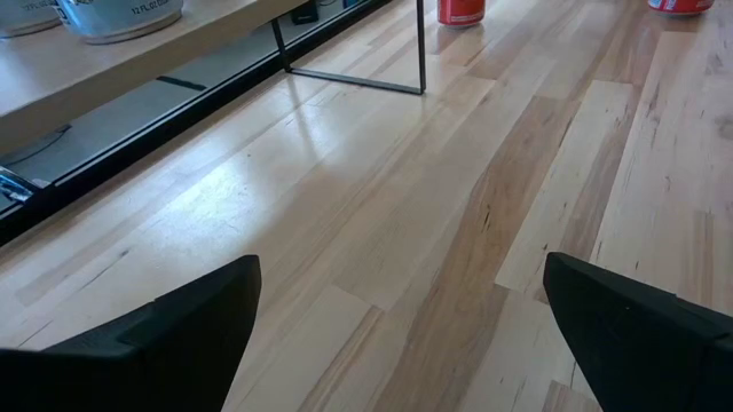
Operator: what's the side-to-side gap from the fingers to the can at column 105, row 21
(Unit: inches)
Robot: Left 5.2 in.
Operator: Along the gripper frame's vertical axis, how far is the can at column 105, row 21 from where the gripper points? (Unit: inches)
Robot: Up 3.1 in.
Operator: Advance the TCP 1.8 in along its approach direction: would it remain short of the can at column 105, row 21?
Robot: Yep.
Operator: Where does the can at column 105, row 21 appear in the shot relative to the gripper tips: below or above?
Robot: Above.
